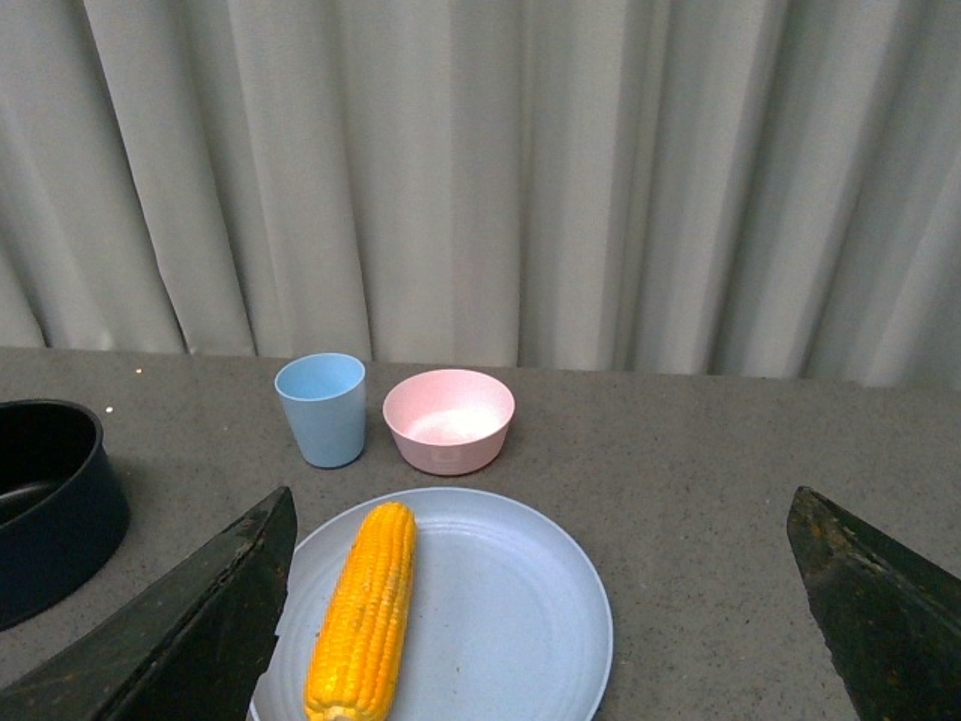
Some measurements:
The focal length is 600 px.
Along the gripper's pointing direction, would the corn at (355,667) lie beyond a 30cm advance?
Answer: nope
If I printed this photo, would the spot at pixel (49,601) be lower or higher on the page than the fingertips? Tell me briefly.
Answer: In the photo, the spot at pixel (49,601) appears lower than the fingertips.
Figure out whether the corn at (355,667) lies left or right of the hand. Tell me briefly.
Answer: Looks like left.
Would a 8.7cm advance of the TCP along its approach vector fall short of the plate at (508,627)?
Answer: yep
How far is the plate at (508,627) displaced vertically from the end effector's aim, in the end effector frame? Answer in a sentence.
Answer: Moving 27.7cm down aligns it.
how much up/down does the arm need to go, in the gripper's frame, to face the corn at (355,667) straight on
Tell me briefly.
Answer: Approximately 23.1cm down.
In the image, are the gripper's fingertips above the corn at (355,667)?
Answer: Yep.
